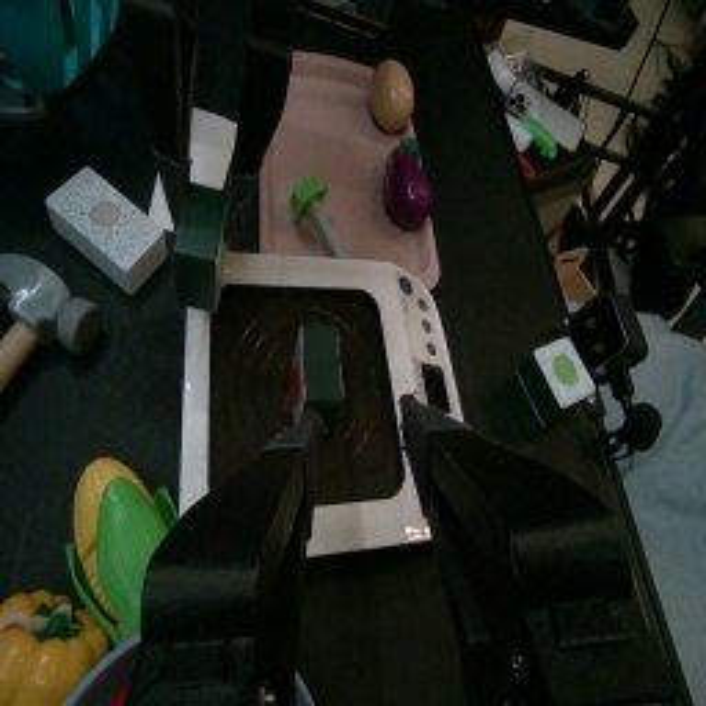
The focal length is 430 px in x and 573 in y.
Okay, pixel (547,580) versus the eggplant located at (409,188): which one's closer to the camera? Pixel (547,580).
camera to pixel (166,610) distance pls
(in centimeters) 6.2 centimeters.
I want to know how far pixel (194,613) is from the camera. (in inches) 2.4 inches.
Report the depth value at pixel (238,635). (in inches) 2.4 inches.
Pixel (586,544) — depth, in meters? 0.060 meters.
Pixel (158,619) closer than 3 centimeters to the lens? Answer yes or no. No.
